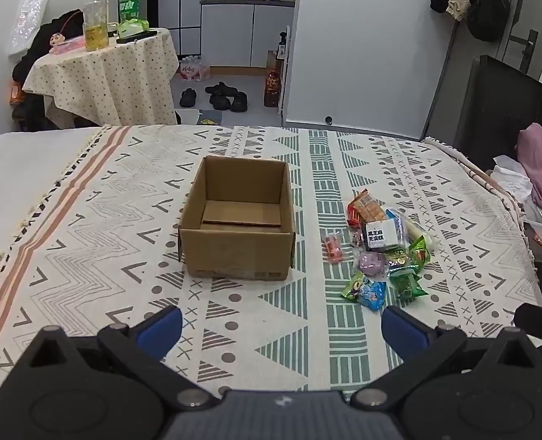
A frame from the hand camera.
1. distance point (x=472, y=96) and point (x=204, y=94)
[centimetres] Format: JSON
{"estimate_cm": 198}
2. Give the depth of point (x=472, y=321) relative to the camera. [centimetres] Format: JSON
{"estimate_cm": 41}
3. Estimate, in the real 3D scene, the distance from point (x=33, y=268) to point (x=237, y=60). [centimetres] Format: JSON
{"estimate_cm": 274}
